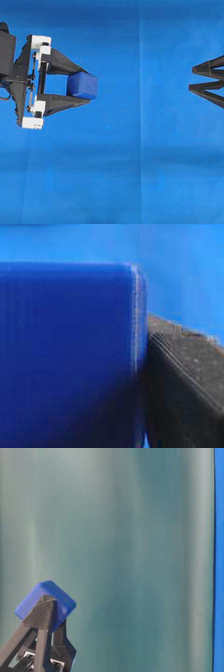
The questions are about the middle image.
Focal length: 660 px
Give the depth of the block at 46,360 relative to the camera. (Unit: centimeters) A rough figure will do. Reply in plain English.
From where the picture was taken, the block at 46,360 is about 11 cm away.
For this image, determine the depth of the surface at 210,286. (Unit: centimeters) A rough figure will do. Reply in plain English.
From the look of it, the surface at 210,286 is 57 cm from the camera.
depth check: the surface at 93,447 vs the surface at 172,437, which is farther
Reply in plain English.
Of the pair the surface at 93,447 and the surface at 172,437, the one farther out is the surface at 172,437.
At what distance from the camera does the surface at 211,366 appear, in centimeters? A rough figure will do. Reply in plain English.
The z-distance from the camera to the surface at 211,366 is 12 cm.
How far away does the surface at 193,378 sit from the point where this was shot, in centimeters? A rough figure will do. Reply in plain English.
In this image, the depth of the surface at 193,378 is roughly 11 cm.
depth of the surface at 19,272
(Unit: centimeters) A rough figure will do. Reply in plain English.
The scene depth at the surface at 19,272 is 11 cm.
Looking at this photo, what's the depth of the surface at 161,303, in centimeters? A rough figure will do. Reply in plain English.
The camera is separated from the surface at 161,303 by 55 cm.
